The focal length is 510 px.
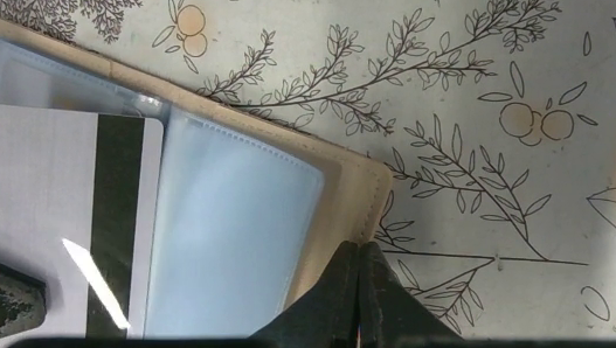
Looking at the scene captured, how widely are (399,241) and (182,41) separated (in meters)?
0.09

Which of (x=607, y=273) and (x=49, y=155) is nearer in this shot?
(x=607, y=273)

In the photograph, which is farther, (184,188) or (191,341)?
(184,188)

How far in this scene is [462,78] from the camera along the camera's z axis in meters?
0.14

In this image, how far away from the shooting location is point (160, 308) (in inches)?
6.95

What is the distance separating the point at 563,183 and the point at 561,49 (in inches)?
1.40

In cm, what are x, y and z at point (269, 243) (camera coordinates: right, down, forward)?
(-1.2, 2.2, 16.1)

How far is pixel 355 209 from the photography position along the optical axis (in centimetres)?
15.2

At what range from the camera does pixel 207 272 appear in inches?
6.67

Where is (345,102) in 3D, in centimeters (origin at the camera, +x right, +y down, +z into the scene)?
(1.1, -2.1, 15.0)

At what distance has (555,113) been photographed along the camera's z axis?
129 millimetres

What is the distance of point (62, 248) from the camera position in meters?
0.17

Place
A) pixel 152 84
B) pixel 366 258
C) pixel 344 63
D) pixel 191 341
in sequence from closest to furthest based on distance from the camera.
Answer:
pixel 191 341 < pixel 366 258 < pixel 344 63 < pixel 152 84

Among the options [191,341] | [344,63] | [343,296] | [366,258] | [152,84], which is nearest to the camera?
[191,341]

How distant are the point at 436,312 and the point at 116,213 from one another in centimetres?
10.4

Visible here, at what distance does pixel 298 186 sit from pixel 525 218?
0.07 metres

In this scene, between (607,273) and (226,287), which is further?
(226,287)

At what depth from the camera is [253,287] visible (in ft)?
0.54

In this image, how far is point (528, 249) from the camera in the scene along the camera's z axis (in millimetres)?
134

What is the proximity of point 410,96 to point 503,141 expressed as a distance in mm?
29

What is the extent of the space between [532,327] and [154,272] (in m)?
0.12

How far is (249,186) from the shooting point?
6.38 inches

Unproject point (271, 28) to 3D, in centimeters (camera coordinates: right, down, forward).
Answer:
(-1.1, -4.4, 15.7)
